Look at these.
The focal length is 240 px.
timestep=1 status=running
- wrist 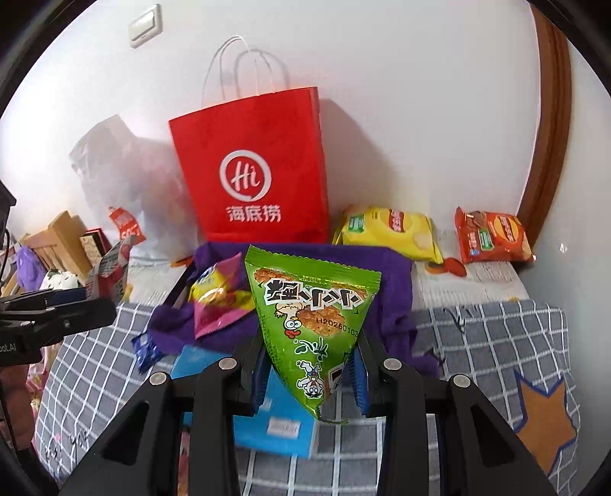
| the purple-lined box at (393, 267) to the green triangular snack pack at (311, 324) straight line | 27.2 centimeters |
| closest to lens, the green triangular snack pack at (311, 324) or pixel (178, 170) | the green triangular snack pack at (311, 324) |
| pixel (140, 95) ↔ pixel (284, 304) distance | 54.2 centimeters |
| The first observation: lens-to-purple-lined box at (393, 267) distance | 33.0 centimeters |
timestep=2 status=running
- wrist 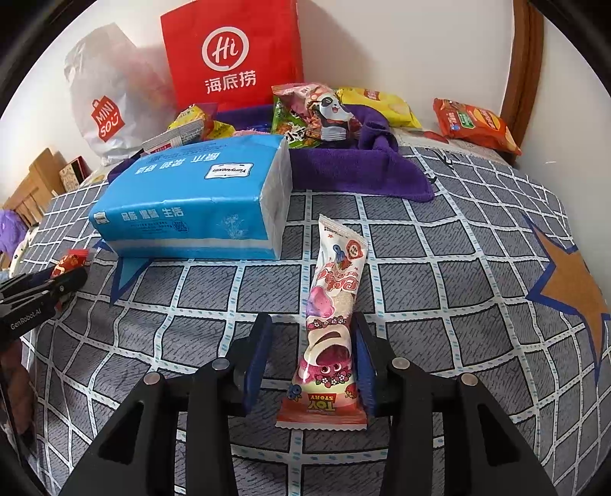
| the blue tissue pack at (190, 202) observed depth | 11.3 centimeters |
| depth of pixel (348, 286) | 11.1 centimeters |
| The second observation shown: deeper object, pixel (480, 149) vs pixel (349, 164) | pixel (480, 149) |
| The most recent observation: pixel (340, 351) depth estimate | 9.2 centimeters |
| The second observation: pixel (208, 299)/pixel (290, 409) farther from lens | pixel (208, 299) |
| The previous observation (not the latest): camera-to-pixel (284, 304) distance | 9.3 centimeters |
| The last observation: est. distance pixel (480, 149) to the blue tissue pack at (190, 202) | 46.2 centimeters |
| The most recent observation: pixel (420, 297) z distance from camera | 13.0 centimeters |
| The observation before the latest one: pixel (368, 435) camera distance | 18.5 centimeters |
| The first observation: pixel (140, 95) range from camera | 30.2 centimeters |
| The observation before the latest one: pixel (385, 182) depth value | 41.1 centimeters |
